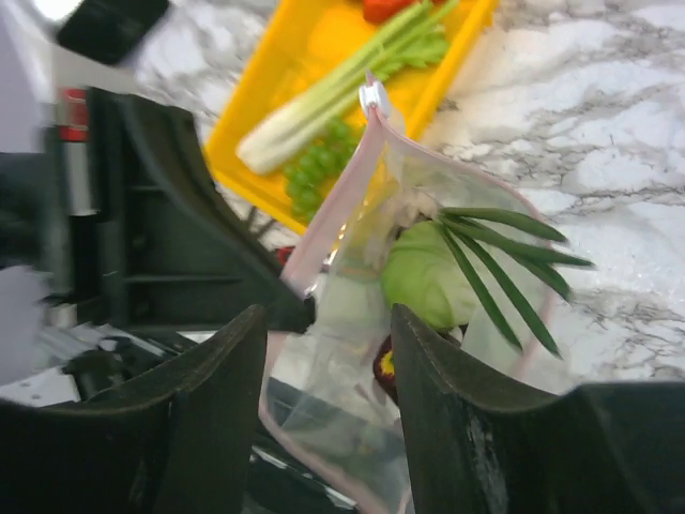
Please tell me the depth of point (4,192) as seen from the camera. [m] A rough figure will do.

0.18 meters.

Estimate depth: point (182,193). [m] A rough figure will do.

0.18 meters.

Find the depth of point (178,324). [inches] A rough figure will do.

7 inches.

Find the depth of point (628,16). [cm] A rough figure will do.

43 centimeters.

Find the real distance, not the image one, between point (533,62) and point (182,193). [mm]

435 millimeters.

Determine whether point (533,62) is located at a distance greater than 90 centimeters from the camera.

Nope.

